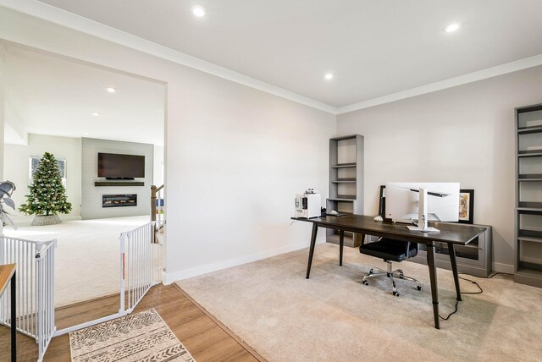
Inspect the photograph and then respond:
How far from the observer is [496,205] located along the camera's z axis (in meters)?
3.27

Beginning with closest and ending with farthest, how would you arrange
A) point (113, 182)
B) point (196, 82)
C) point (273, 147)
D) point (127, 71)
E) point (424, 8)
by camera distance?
point (424, 8), point (127, 71), point (196, 82), point (273, 147), point (113, 182)

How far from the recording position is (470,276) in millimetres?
3137

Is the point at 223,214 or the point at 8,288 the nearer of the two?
the point at 8,288

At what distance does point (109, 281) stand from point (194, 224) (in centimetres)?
122

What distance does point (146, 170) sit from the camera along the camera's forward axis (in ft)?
29.8

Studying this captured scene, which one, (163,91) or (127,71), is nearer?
(127,71)

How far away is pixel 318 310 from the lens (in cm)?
227

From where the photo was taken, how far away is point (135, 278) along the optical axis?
2486 mm

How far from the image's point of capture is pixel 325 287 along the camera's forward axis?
2.77 metres

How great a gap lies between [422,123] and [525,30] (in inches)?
63.0

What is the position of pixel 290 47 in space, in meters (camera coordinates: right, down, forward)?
(0.22, -1.56, 2.85)

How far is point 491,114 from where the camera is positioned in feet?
10.9

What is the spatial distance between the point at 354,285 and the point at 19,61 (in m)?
4.93

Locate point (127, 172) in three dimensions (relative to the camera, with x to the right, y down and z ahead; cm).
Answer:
(-504, -28, 855)

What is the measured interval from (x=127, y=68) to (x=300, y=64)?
2.05 metres

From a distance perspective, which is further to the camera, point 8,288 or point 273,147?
point 273,147

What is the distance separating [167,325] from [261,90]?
3242 millimetres

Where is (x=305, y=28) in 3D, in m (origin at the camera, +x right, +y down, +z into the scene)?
(0.35, -1.56, 2.49)

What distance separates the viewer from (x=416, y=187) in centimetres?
246

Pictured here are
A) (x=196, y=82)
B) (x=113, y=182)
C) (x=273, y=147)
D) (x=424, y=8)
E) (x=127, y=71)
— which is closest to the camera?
(x=424, y=8)

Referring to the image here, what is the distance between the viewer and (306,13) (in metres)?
2.28

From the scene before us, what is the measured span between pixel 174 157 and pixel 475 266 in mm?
4028
